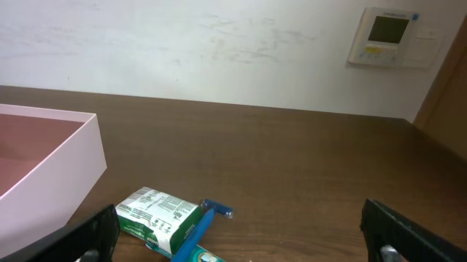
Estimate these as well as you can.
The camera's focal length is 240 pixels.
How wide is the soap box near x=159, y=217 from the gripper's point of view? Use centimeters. 5.4cm
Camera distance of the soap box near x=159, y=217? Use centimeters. 24.8cm
